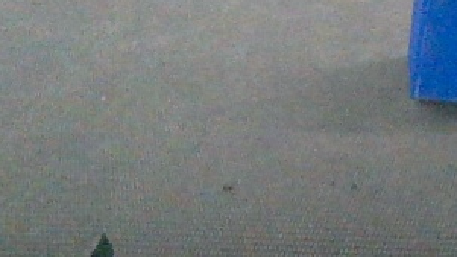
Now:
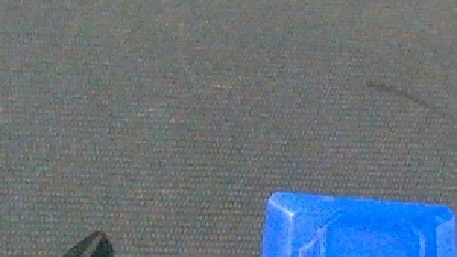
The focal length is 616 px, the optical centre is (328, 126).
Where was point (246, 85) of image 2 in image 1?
[376, 0]
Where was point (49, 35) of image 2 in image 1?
out of view
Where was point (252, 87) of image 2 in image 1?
[379, 0]
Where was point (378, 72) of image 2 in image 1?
out of view
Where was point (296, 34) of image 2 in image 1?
out of view
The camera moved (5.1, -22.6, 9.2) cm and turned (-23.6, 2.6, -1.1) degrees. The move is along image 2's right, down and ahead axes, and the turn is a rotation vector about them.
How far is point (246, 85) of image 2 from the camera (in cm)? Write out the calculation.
Same point in image 1: (376, 0)
Lens distortion: small
Without the rotation = (376, 0) rotated by (23.6, -2.6, 1.1) degrees = (360, -306)
Parallax in y = -306 − 85 = -391 px
Pixels from centre = -306 − 126 = -432 px
Depth = (focal length × move down − pixels from centre × move ahead) / parallax = (616 × (-22.6) − (-432) × 9.2) / (-391) = (-13921.6 − (-3974.4)) / (-391) = -9947.2 / (-391) = 25.4 cm
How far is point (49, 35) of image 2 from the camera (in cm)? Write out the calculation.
Same point in image 1: out of view, so can't triangulate
Depth by eye ≈ 26.0 cm
